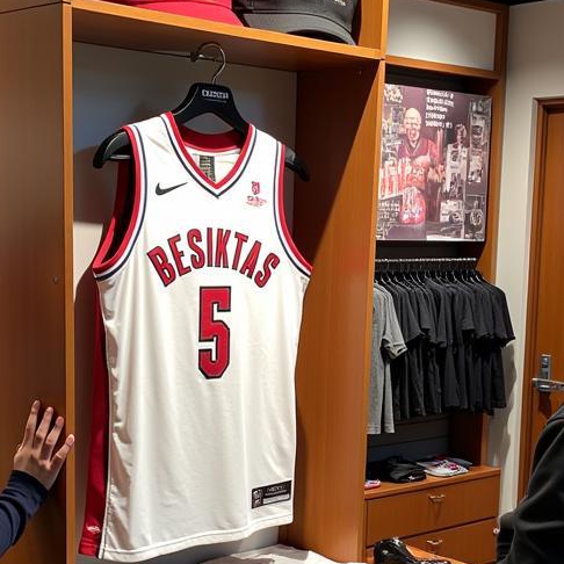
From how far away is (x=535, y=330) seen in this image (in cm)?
598

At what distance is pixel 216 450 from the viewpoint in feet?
8.00

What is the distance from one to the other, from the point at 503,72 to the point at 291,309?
3.75m

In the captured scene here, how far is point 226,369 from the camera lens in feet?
8.03

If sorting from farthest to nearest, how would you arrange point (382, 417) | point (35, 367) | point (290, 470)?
point (382, 417), point (290, 470), point (35, 367)

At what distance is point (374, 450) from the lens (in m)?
5.59

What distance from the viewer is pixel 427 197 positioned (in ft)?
18.4

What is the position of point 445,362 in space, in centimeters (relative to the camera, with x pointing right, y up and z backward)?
(78, -39, -549)

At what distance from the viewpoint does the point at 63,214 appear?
213cm

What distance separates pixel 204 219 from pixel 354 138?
1.65 ft

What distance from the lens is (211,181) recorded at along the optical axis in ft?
7.99

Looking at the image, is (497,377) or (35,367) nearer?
(35,367)

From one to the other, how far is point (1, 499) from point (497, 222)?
4.47 meters

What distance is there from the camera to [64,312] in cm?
214

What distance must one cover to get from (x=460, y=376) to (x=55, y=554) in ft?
11.9

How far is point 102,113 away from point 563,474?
55.1 inches

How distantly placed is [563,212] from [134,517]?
4093mm

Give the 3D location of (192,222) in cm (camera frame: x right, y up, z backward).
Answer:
(-18, 12, -238)

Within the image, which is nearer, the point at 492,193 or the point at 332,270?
the point at 332,270

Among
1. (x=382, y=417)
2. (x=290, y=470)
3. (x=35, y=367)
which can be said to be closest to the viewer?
(x=35, y=367)

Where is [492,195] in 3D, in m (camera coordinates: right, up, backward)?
(1.10, 0.45, -6.03)

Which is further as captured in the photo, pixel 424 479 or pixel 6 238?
pixel 424 479

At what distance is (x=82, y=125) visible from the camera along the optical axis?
243 centimetres
